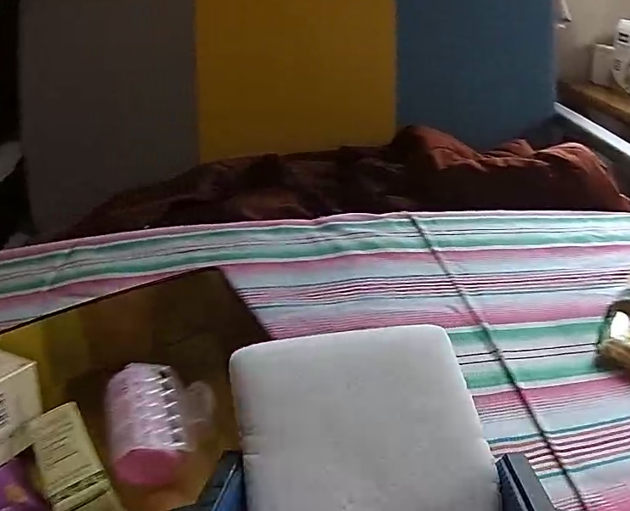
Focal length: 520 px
<question>From the camera, how far is the spot at x=412, y=267?</question>
<answer>Around 42.7 centimetres.</answer>
<question>Please tell me whether the spot at x=479, y=449 or the spot at x=179, y=308 is farther from the camera.</question>
<answer>The spot at x=179, y=308.</answer>
<question>what is distance of the spot at x=170, y=255 to the camera</question>
<answer>Around 45.0 centimetres.</answer>
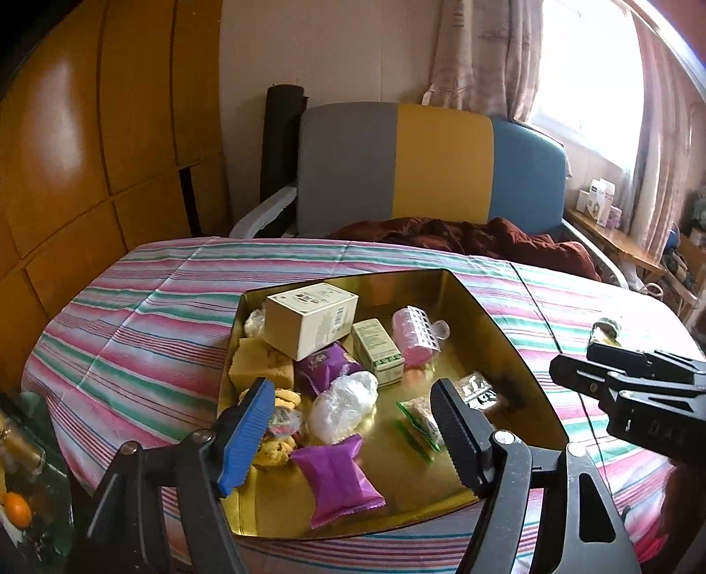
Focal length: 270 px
<question>From the camera, how far is the spot at x=233, y=144?</question>
<answer>Around 107.2 centimetres.</answer>
<question>Please tell me whether the spot at x=192, y=115 or the spot at x=456, y=300 is farther from the camera.</question>
<answer>The spot at x=192, y=115.</answer>
<question>what is distance of the spot at x=414, y=111 to the camera</question>
<answer>Around 76.9 centimetres.</answer>
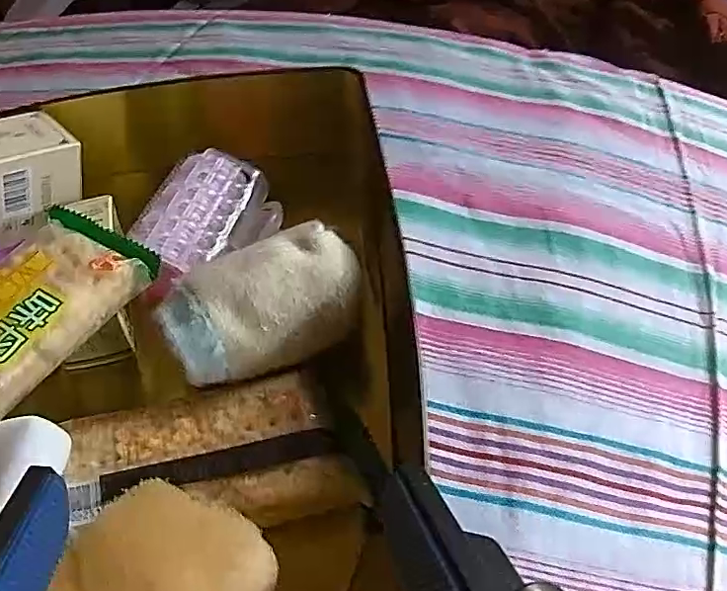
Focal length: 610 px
<question>From the camera, how far is the spot at x=451, y=114?</question>
<answer>Around 32.2 centimetres.</answer>
<question>Please tell me whether the spot at x=497, y=83 or the spot at x=488, y=305 is farther from the camera.</question>
<answer>The spot at x=497, y=83.</answer>
<question>what is distance of the spot at x=543, y=384 to the camera</question>
<answer>Around 21.3 centimetres.</answer>
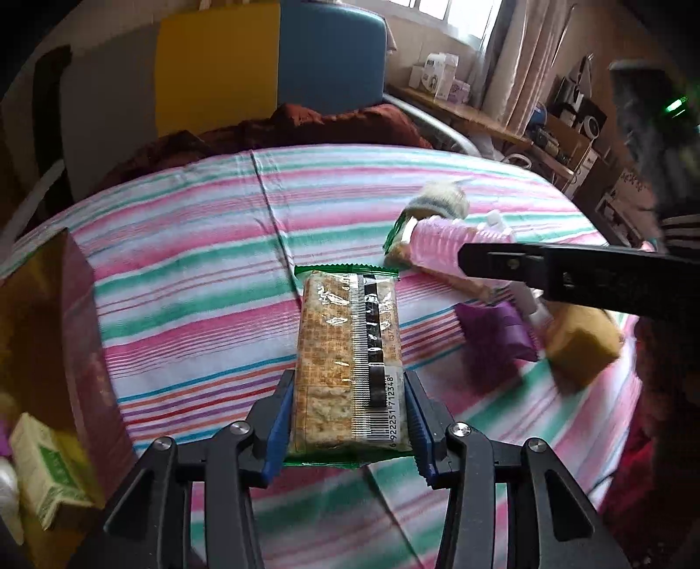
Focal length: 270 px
<question>From the camera, how far is the spot at x=395, y=92?</question>
<answer>Around 86.4 centimetres.</answer>
<question>Please tell me whether the spot at x=554, y=296 or the spot at x=236, y=219 is farther from the camera.</question>
<answer>The spot at x=236, y=219.</answer>
<question>what is distance of the spot at x=174, y=162 to the camera</question>
<answer>Around 38.9 centimetres.</answer>
